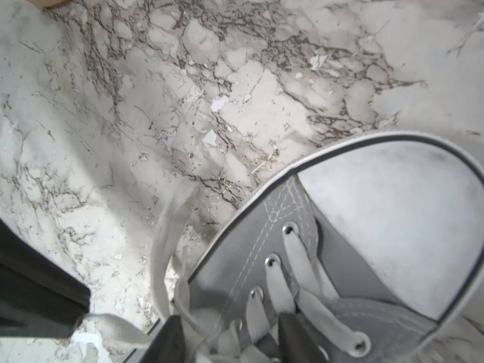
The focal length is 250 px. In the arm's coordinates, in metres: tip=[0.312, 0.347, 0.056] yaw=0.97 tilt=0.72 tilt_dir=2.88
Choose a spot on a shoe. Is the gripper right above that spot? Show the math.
Shoe: pixel (358, 244)
Going straight down, the gripper lands at: (235, 321)
Offset right in the image ~ 0.049 m
Offset up in the image ~ 0.031 m
Image right, in the arm's axes = (cos(yaw), sin(yaw)) = (cos(0.97), sin(0.97)) = (0.565, 0.825)
Image up, in the arm's axes = (-sin(yaw), cos(yaw)) = (-0.825, 0.565)
Move = offset right * image right + offset up * image up = 0.049 * (0.565, 0.825) + 0.031 * (-0.825, 0.565) = (0.002, 0.058) m
Goal = tip + move = (0.312, 0.347) + (0.002, 0.058) = (0.314, 0.405) m
Length of the move = sqrt(0.002**2 + 0.058**2) = 0.058 m
Lined up (within 0.02 m)? 0.058 >= 0.02, so no
